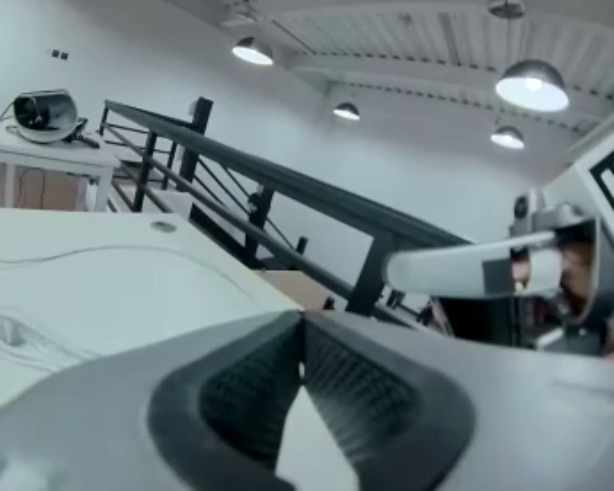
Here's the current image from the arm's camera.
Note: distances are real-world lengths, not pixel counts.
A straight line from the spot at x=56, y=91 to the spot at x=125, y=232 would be 112.3cm long.
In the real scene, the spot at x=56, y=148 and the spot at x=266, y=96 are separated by 402.0cm, point to point.
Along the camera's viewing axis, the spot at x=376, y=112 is 480.3cm out.
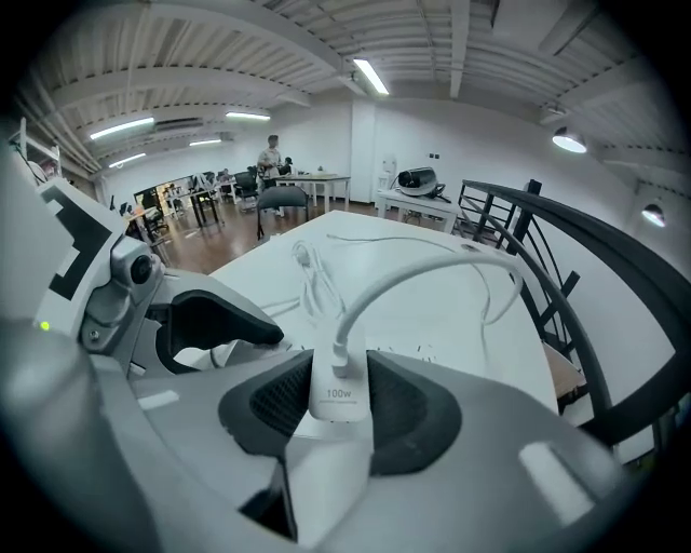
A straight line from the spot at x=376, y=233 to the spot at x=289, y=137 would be 493.0cm long.
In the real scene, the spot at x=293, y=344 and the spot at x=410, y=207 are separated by 112.8cm, point to point.
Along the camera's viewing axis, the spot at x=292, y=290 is 24.7cm out.
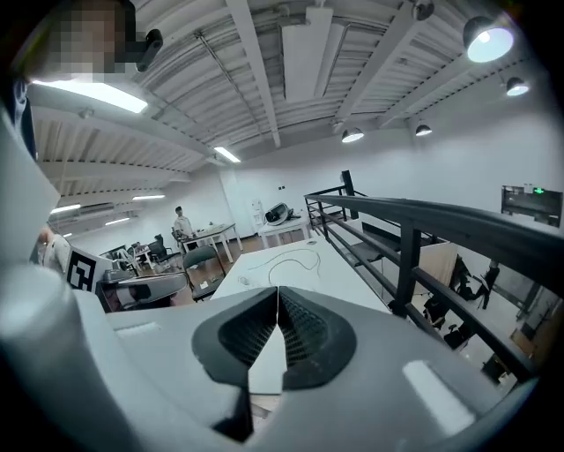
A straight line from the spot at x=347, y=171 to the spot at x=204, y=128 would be 308.7cm long.
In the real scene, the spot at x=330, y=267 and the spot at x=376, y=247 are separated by 25.2cm, point to point.
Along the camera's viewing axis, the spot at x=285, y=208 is 172.7cm out.
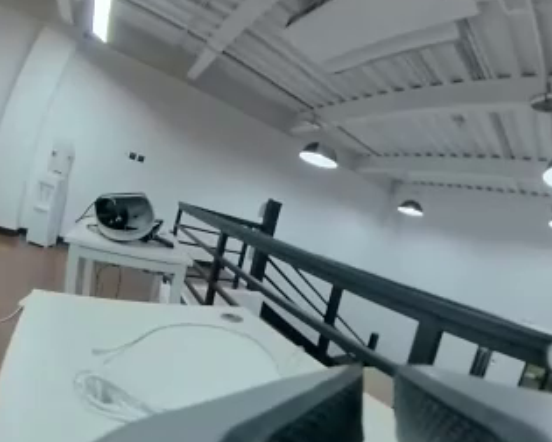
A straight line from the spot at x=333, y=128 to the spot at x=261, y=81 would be 139.8cm long.
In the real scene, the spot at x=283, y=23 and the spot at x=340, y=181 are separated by 312.9cm, point to point.
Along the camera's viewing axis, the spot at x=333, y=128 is 423.4cm out.
